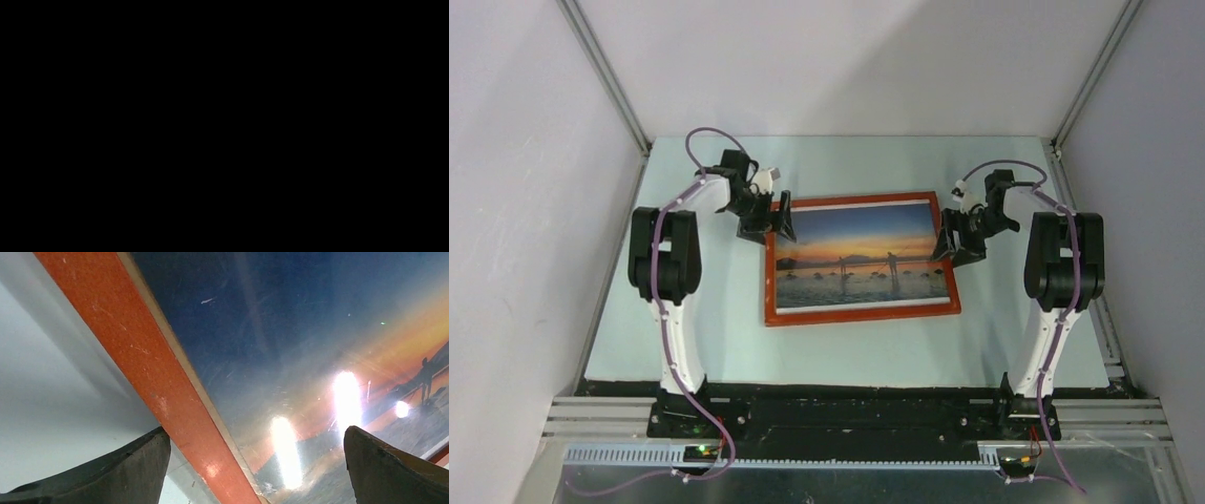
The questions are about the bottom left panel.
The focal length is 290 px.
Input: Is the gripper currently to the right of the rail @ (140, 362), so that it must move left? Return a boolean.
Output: True
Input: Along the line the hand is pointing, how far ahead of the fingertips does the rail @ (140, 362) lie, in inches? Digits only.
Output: 0.3
